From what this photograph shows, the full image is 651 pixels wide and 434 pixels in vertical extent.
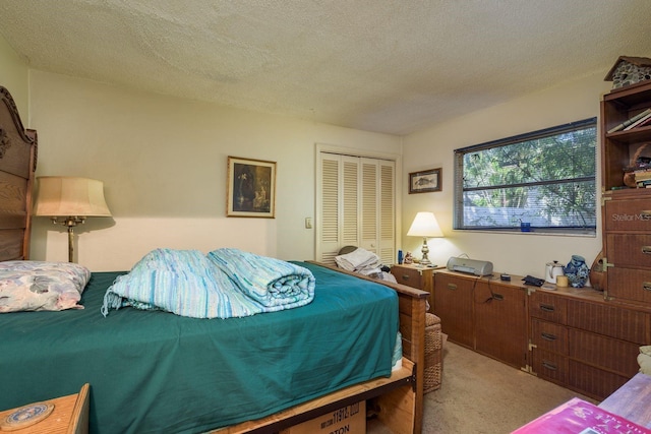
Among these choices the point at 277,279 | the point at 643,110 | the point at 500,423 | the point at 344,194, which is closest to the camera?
the point at 277,279

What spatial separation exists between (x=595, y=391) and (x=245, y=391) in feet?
7.64

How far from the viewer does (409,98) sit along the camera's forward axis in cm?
278

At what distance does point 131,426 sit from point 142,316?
371 millimetres

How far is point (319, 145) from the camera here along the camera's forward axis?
11.3ft

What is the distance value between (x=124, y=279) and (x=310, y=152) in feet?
8.07

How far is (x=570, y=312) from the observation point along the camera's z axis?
208 centimetres

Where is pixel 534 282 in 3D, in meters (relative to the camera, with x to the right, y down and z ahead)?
(1.72, 0.53, 2.38)

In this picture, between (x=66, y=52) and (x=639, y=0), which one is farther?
(x=66, y=52)

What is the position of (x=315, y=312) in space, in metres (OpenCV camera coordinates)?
(-0.04, 0.44, 1.33)

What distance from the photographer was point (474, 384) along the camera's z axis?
216 cm

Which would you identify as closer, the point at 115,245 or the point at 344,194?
the point at 115,245

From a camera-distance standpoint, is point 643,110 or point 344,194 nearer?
point 643,110

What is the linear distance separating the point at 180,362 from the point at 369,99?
260cm

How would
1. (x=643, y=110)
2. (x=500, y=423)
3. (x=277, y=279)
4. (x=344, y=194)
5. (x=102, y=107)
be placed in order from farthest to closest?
(x=344, y=194) → (x=102, y=107) → (x=643, y=110) → (x=500, y=423) → (x=277, y=279)

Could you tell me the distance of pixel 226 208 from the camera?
2.94 meters

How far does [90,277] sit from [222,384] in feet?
4.21

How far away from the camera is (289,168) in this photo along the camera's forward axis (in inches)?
129

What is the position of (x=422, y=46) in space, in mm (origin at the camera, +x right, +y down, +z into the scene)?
(649, -1142, 1940)

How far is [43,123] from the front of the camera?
228 cm

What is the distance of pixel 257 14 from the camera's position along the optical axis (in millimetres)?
1650

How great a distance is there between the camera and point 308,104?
2.92 meters

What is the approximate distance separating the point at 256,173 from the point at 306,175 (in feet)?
1.95
